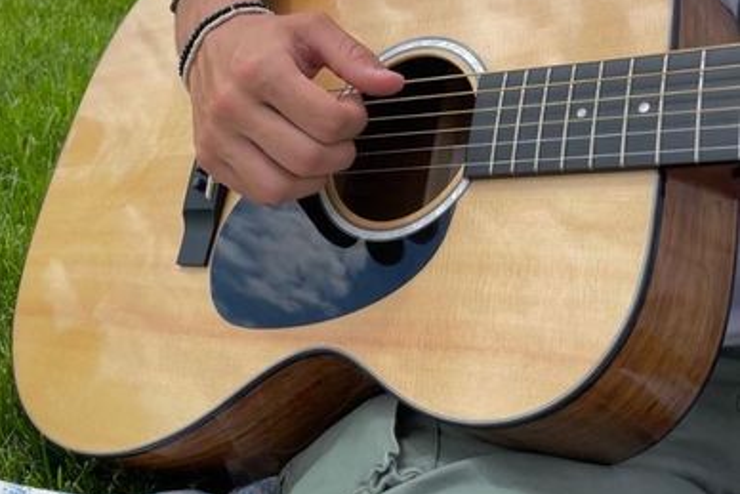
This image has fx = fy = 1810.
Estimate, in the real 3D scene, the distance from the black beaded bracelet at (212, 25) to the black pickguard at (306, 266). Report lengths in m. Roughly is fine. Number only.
0.2
